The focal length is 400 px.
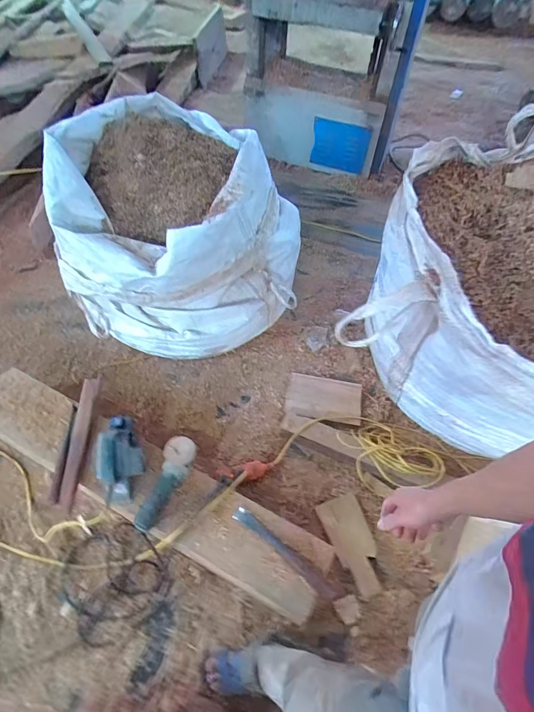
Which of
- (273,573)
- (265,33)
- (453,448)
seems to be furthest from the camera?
(265,33)

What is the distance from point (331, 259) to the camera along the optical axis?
2.243 meters

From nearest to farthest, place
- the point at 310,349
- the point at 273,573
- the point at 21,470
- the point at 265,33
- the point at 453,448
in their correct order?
the point at 273,573 < the point at 21,470 < the point at 453,448 < the point at 310,349 < the point at 265,33

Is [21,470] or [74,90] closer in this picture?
[21,470]

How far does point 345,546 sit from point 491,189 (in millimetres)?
1244

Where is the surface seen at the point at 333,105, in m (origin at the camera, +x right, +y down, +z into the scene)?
(0.371, -1.388, 2.197)

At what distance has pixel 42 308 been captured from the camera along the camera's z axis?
1.840m

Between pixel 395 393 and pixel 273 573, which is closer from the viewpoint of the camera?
pixel 273 573

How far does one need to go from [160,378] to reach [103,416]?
0.356 metres

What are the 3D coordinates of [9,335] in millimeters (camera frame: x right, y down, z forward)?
(-1146, -93, 1759)

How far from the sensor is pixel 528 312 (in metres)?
1.007

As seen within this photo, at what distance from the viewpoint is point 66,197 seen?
132.7cm

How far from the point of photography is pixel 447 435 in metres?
1.535

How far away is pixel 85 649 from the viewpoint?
1135mm

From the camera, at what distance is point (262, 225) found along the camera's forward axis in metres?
1.666

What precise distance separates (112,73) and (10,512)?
7.642 ft

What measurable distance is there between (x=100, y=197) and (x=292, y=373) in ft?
3.445

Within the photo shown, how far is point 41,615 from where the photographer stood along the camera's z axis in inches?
46.25

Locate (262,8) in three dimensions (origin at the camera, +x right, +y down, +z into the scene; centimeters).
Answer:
(-1.9, -161.8, 184.0)

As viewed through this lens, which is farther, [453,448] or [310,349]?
[310,349]

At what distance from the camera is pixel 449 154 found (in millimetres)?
1244

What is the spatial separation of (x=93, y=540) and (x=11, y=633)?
301mm

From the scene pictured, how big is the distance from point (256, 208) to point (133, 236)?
49.7 centimetres
